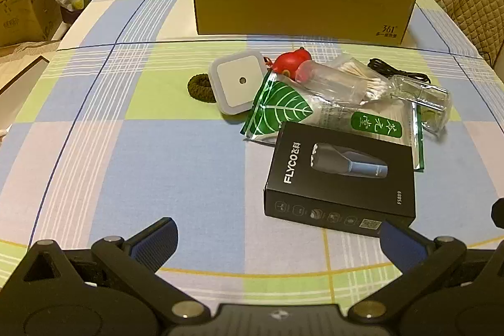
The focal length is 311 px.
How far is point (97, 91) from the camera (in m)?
0.366
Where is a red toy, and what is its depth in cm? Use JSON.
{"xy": [294, 63], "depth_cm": 35.9}
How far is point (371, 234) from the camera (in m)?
0.260
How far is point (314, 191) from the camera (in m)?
0.242
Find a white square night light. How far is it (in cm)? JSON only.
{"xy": [236, 82], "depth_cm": 33.0}
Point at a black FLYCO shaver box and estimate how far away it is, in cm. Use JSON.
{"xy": [340, 181], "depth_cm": 25.0}
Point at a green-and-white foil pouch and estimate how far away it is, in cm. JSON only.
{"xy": [288, 111], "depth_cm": 31.3}
